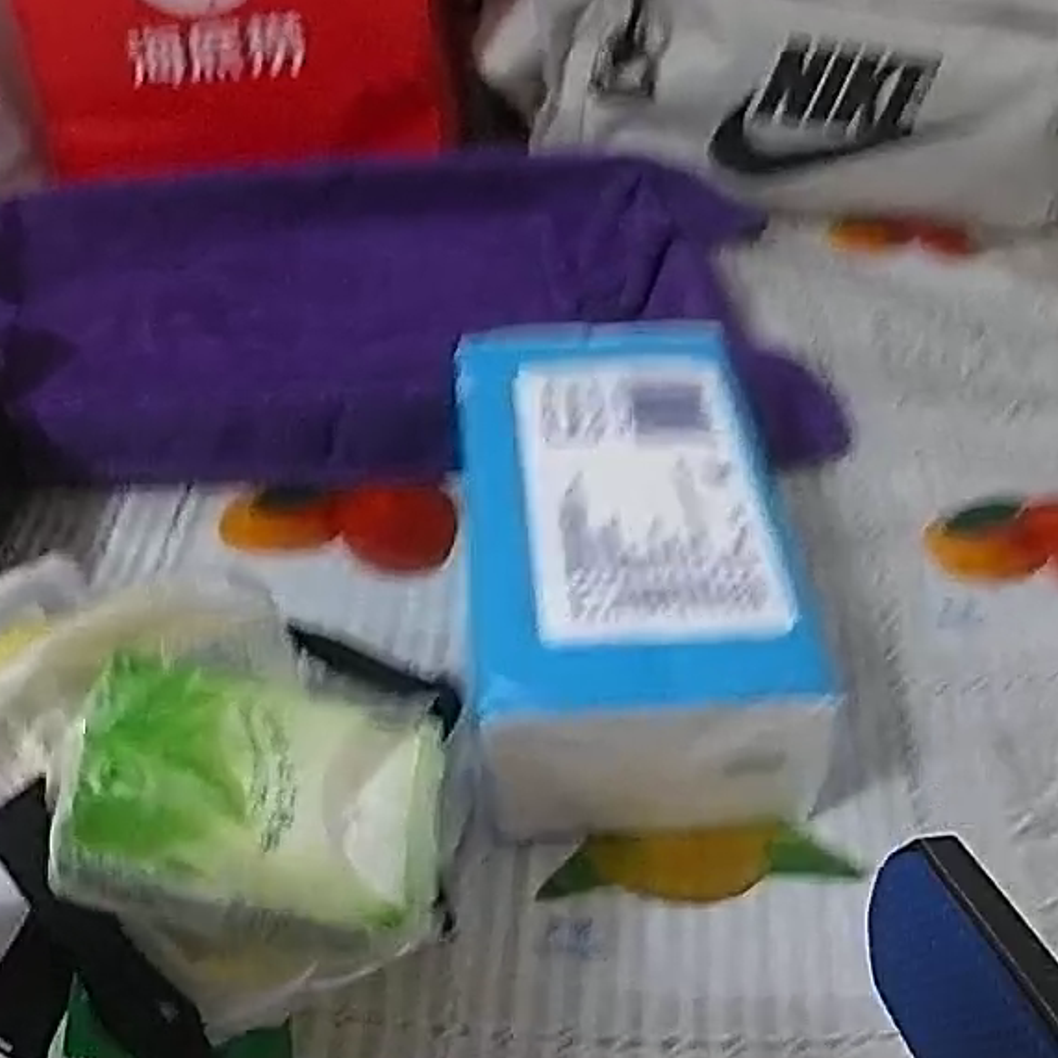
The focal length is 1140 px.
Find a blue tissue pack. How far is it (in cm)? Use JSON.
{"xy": [647, 653], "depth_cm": 26.8}
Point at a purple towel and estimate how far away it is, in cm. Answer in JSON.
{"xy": [215, 327], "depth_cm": 50.2}
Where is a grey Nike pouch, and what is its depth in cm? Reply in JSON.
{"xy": [812, 41], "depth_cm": 49.1}
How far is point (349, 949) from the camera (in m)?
0.221
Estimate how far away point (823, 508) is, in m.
0.384
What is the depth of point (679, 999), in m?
0.254
